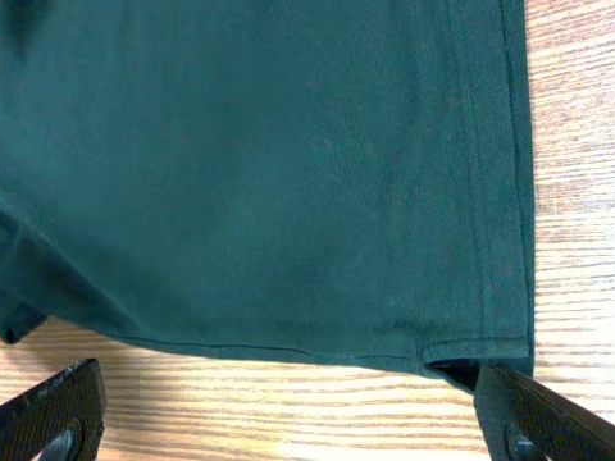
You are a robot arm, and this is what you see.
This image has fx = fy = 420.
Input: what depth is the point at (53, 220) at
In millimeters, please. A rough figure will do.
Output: 287 millimeters
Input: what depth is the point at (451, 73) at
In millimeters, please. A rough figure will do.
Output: 180 millimeters
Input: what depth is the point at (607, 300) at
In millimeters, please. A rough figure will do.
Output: 184 millimeters
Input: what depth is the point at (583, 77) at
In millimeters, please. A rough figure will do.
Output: 166 millimeters
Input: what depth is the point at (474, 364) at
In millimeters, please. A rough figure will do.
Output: 212 millimeters
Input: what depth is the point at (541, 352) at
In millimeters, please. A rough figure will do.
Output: 200 millimeters
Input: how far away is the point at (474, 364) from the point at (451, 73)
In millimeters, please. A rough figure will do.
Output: 142 millimeters
